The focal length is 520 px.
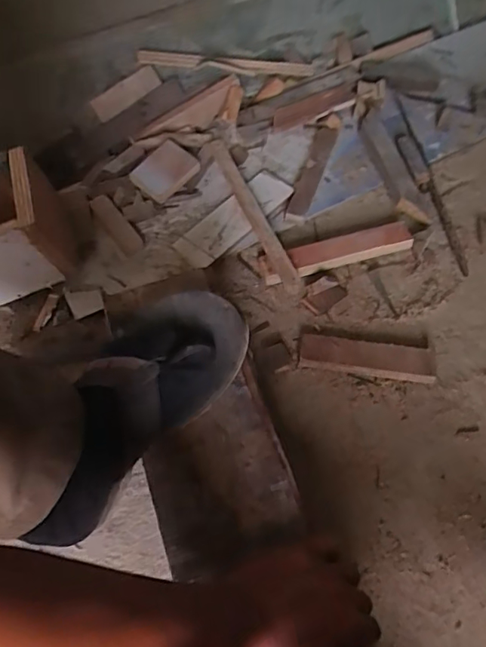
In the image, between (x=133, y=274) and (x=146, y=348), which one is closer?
(x=146, y=348)

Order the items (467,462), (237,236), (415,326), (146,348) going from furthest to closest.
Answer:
(237,236)
(415,326)
(467,462)
(146,348)

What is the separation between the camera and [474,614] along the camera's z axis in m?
0.456

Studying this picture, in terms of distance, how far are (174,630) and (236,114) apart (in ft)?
2.244

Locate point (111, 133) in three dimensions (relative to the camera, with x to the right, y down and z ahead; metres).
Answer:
(-0.187, -0.269, 0.731)

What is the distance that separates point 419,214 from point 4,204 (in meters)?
0.517

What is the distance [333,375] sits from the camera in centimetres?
57.2

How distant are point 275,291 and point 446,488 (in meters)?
0.285

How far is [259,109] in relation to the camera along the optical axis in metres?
0.767

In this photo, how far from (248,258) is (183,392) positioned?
30.2 cm

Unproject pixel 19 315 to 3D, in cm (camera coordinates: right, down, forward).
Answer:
(-27.2, -1.0, 62.7)

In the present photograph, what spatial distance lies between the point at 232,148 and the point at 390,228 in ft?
0.849

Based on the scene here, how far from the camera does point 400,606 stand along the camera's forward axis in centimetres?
46.4

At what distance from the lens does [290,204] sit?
0.679m

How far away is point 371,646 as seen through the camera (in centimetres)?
36.6

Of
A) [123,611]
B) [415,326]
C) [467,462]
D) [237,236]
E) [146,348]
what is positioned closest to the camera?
[123,611]

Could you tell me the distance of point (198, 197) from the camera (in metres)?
0.707

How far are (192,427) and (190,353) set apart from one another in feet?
0.285

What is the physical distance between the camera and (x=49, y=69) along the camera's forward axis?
71.5 cm

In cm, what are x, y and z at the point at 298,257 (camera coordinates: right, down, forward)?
(6.8, -8.1, 62.9)

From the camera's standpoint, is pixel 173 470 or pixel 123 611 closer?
pixel 123 611

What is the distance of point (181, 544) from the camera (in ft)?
1.354

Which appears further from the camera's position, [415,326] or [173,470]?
[415,326]
